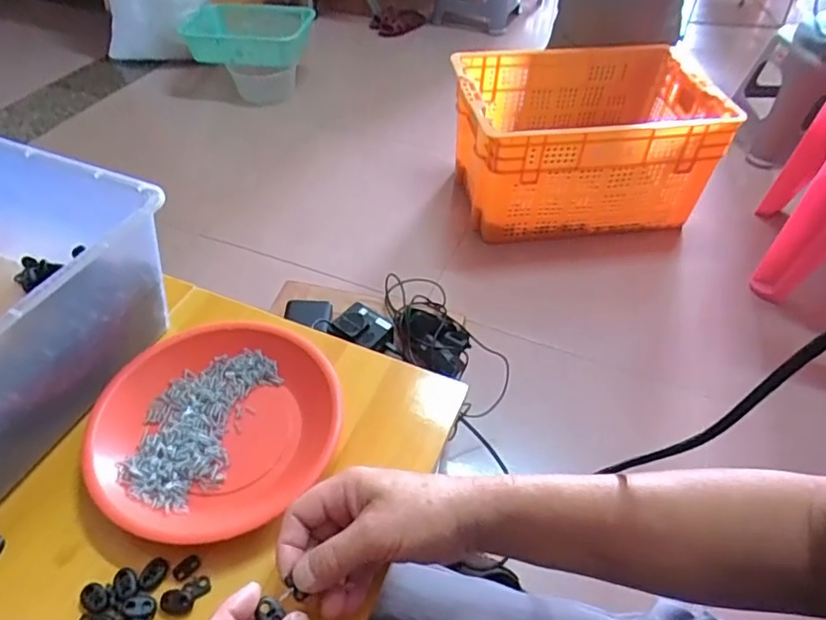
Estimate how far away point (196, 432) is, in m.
0.443
